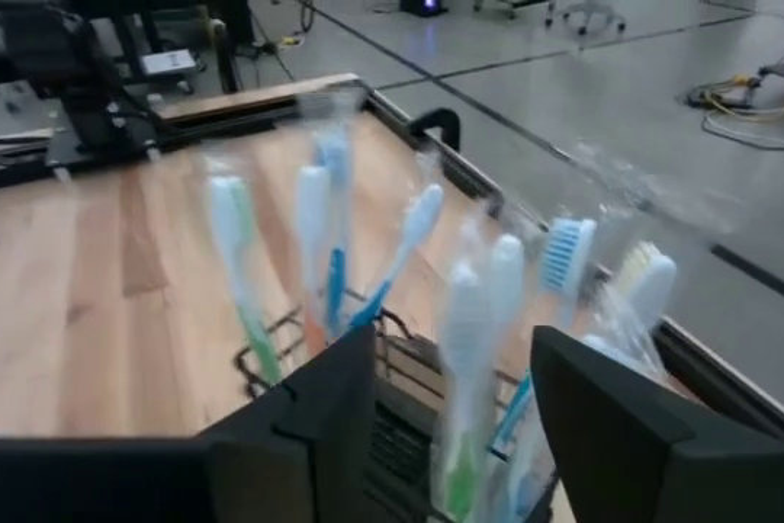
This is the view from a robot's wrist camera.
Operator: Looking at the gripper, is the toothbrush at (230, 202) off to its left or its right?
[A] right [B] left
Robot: [B] left
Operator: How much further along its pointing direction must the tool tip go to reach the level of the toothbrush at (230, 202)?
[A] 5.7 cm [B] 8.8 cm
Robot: [B] 8.8 cm
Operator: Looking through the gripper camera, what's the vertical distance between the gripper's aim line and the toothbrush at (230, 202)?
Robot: 1.2 cm up
